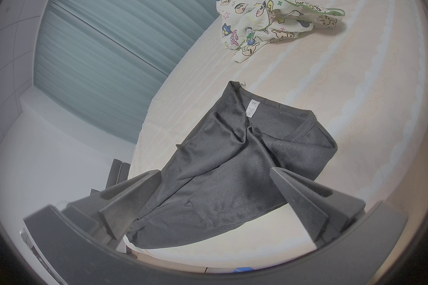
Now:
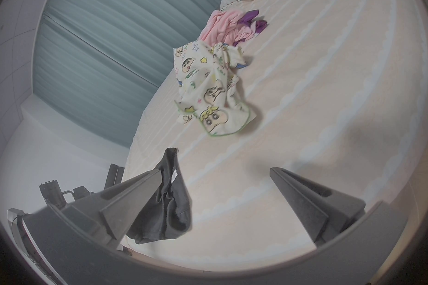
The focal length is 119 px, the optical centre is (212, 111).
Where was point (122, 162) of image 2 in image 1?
[126, 157]
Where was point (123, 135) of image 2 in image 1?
[128, 129]
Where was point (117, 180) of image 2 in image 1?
[120, 176]
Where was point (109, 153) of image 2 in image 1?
[112, 148]
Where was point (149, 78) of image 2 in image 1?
[159, 66]
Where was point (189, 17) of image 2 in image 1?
[202, 4]
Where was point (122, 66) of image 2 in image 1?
[130, 52]
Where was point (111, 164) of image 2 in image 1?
[114, 160]
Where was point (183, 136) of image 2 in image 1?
[246, 71]
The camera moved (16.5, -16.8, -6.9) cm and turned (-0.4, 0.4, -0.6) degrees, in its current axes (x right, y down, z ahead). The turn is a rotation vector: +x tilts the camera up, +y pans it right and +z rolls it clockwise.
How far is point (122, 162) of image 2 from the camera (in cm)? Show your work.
Match in image 1: (126, 157)
Lens distortion: too large to triangulate
Estimated depth ≈ 193.3 cm
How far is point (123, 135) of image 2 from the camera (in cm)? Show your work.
Match in image 1: (128, 129)
Lens distortion: too large to triangulate
Estimated depth ≈ 200.3 cm
